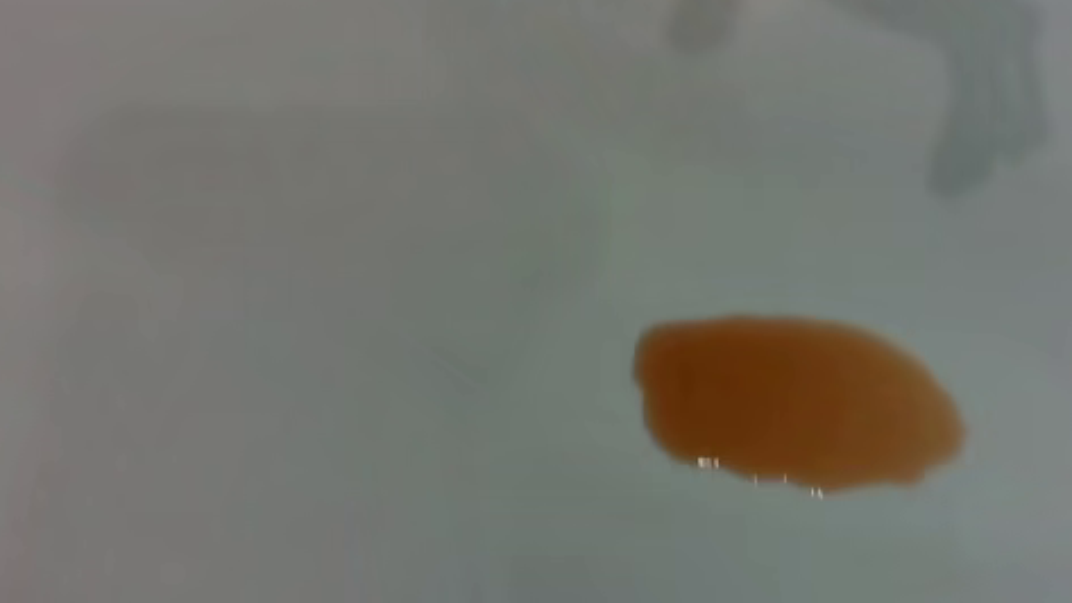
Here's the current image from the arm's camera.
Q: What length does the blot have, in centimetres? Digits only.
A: 6.6
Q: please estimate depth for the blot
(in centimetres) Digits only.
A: 27.6
